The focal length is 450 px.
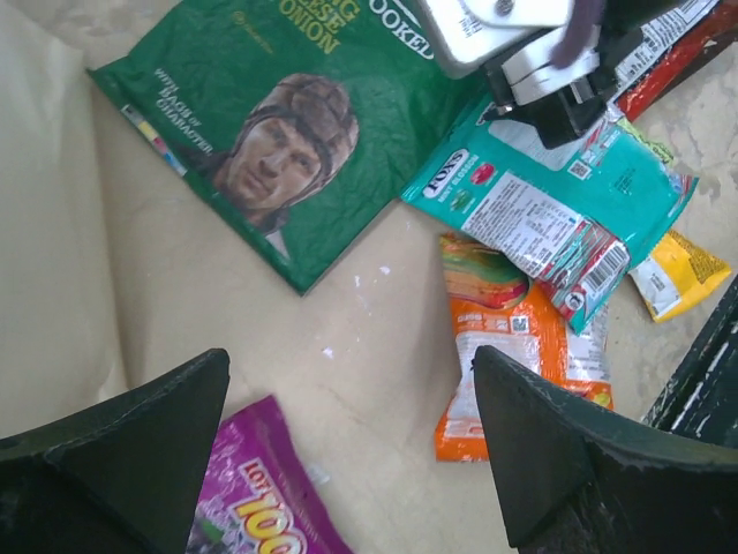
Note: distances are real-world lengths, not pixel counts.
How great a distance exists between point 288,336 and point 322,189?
0.347 ft

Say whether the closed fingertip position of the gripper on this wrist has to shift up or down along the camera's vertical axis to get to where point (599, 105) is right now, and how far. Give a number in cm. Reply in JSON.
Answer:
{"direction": "up", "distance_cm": 10.8}

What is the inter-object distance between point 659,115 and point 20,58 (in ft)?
1.48

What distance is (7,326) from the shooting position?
200 millimetres

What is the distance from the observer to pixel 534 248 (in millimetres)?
290

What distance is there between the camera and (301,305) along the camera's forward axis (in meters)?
0.32

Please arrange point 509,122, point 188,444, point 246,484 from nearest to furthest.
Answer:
point 188,444 < point 246,484 < point 509,122

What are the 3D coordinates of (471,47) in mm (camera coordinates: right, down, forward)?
(31, -74, 142)

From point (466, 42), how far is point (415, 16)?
18.9 centimetres

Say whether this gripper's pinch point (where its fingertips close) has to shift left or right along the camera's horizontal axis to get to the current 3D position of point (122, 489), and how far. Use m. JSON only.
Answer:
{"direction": "left", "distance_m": 0.040}

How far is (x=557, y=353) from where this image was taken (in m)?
0.29

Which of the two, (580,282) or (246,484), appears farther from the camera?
(580,282)

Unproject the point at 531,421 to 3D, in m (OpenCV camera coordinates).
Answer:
(0.035, 0.031, 0.099)

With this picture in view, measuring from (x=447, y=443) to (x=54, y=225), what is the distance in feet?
0.87

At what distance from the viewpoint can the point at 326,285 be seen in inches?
12.65

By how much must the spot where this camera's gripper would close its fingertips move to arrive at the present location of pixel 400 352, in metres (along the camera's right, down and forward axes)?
(0.027, 0.027, 0.176)

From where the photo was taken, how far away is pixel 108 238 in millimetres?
303

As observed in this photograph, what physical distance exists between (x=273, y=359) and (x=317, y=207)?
0.364ft

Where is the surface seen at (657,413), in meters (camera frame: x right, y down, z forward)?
(0.223, 0.105, 0.350)

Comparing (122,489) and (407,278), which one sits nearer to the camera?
(122,489)

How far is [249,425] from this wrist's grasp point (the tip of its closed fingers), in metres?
0.15

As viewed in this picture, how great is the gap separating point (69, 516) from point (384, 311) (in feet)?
0.86

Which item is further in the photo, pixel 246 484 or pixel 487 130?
pixel 487 130

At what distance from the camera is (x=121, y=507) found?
84 mm

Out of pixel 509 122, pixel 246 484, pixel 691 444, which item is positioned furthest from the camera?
pixel 509 122

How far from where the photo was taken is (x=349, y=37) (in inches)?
11.74

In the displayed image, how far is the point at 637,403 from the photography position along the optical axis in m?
0.35
